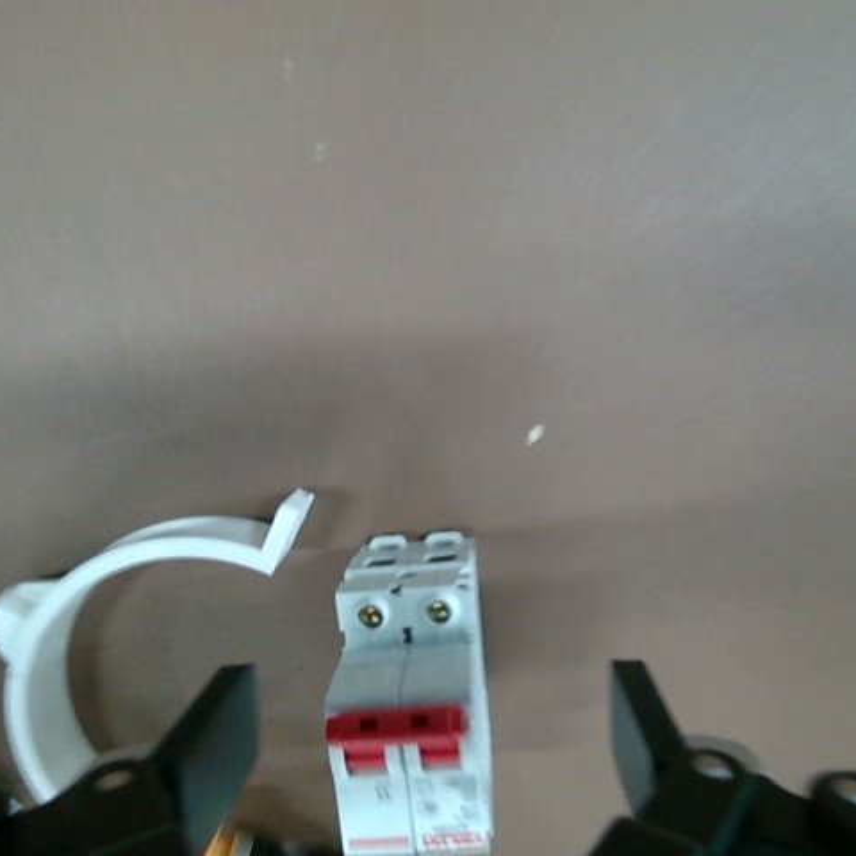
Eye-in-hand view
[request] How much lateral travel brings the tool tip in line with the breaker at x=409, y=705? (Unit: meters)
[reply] 0.005 metres to the left
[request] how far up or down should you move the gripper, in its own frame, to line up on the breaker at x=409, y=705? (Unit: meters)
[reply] 0.002 metres down
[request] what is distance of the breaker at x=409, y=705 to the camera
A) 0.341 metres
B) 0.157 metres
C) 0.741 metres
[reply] B
